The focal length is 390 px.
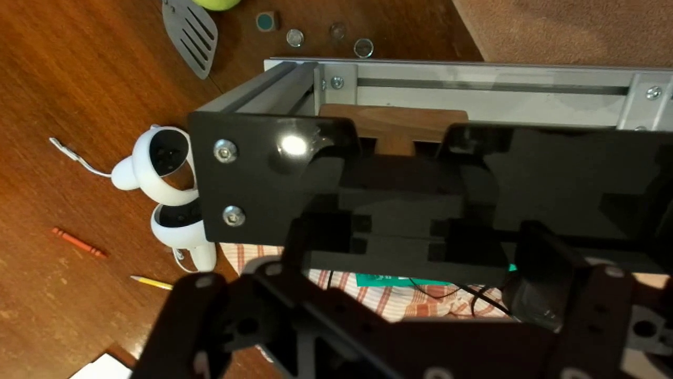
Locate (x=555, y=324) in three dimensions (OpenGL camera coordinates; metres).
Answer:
(0.282, -0.174, -0.504)

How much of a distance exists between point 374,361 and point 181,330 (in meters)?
0.046

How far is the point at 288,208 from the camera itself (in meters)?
0.221

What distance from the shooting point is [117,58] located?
0.460 metres

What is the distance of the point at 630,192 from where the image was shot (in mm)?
197

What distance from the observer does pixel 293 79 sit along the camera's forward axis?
0.306 m

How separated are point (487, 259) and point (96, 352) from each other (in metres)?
0.757

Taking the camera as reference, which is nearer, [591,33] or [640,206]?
[640,206]

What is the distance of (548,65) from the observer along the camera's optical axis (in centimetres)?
41.8

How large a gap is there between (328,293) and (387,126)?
21.4cm

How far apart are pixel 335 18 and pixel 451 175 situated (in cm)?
31.0

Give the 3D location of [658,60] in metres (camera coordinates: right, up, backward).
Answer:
(0.334, 0.137, -0.405)

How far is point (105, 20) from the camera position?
44.3 centimetres

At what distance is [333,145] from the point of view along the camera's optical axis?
20.2cm

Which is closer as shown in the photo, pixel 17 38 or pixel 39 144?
pixel 17 38

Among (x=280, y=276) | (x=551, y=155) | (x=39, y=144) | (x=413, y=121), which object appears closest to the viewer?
(x=280, y=276)

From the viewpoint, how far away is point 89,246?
581mm

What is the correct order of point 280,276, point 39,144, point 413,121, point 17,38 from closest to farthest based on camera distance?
point 280,276 → point 413,121 → point 17,38 → point 39,144

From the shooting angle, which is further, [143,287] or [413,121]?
[143,287]

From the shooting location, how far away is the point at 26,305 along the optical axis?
64.8 centimetres

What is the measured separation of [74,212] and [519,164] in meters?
0.600

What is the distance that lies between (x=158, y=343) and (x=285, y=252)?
0.049 metres

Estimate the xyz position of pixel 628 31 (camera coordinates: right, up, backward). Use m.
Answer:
(0.296, 0.163, -0.397)
